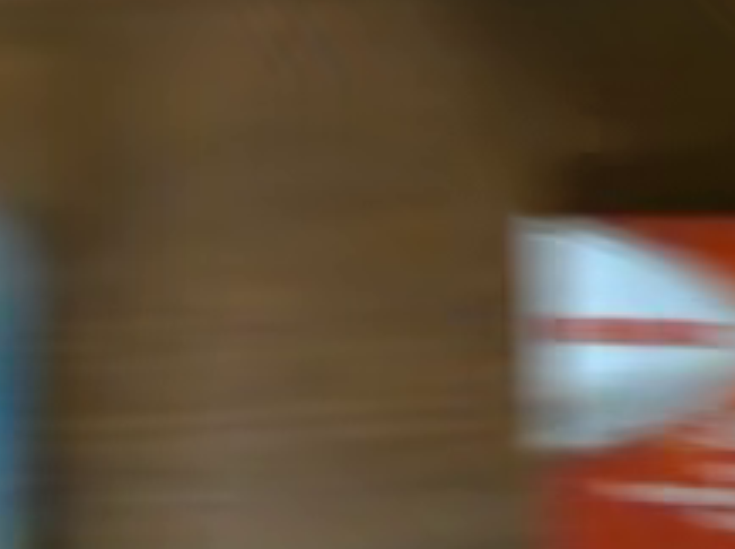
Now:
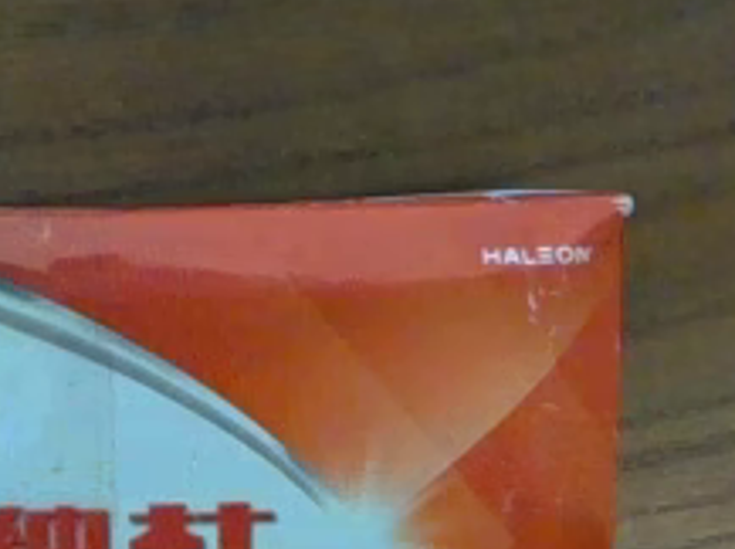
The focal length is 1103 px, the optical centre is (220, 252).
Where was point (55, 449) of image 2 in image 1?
[649, 295]
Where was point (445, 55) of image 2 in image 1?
out of view
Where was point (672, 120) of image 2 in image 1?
out of view
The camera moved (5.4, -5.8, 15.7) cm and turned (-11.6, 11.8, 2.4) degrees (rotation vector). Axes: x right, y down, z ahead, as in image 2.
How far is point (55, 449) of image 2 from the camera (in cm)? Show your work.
Same point in image 1: (649, 295)
Lens distortion: small
Without the rotation = (649, 295) rotated by (11.6, -11.8, -2.4) degrees = (404, 60)
Shift in y = 60 - 449 = -389 px
Pixels from centre = 60 - 252 = -192 px
Depth = (focal length * move down - pixels from centre * move ahead) / shift = (1103 * (-5.8) - (-192) * 15.7) / (-389) = (-6397.4 - (-3014.4)) / (-389) = -3383 / (-389) = 8.7 cm
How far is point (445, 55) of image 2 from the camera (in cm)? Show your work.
Same point in image 1: out of view, so can't triangulate
Depth: about 12.2 cm
